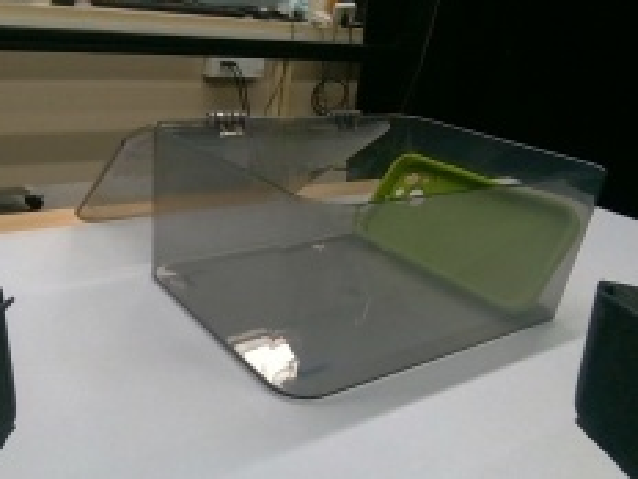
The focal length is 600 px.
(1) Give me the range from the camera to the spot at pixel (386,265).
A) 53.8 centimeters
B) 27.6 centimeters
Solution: B) 27.6 centimeters
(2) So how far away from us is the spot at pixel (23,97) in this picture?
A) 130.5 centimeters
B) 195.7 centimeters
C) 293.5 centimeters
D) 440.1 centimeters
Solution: A) 130.5 centimeters
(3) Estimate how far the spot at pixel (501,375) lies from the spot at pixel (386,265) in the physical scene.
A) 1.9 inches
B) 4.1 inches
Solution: B) 4.1 inches
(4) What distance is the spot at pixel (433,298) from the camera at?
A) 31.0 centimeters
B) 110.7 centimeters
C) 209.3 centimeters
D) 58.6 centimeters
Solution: A) 31.0 centimeters
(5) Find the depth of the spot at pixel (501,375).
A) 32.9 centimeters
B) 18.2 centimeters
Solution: A) 32.9 centimeters
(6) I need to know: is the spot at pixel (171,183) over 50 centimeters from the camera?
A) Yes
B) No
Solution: B) No
